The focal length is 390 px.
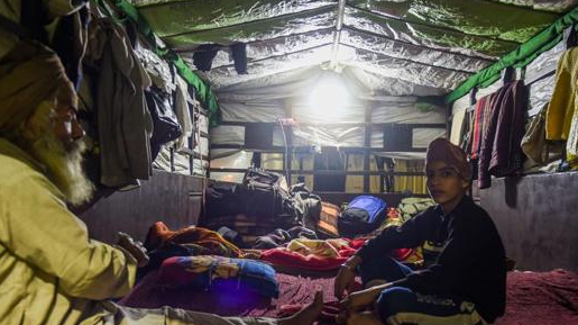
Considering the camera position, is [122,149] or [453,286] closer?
[453,286]

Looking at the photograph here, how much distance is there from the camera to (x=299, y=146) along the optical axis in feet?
24.6

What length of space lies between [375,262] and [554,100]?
7.17 ft

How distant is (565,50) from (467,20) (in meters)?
0.89

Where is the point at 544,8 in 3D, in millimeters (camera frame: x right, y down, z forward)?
(2258, -1359, 3538)

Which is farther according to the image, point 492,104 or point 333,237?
point 333,237

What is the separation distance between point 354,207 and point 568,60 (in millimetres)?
3706

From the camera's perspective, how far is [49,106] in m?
1.34

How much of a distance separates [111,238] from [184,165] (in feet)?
8.02

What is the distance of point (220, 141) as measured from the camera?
746 centimetres

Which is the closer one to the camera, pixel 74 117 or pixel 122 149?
pixel 74 117

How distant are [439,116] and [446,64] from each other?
80.8 inches

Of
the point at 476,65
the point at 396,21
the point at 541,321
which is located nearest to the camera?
the point at 541,321

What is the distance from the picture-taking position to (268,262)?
151 inches

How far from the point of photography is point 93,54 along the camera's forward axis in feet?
8.49

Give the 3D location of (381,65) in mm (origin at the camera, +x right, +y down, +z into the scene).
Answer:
(1449, -1526, 6255)

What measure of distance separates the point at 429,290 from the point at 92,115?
2.45 metres

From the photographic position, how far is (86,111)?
2.70m

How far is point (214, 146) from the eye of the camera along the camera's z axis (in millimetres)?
7419

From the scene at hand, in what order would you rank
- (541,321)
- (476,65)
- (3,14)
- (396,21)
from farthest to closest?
(476,65) > (396,21) > (541,321) > (3,14)

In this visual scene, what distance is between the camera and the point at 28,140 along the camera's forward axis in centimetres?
131

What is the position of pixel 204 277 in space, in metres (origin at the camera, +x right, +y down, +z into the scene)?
(-0.58, 0.79, 2.70)

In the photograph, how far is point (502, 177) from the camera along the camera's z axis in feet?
15.6
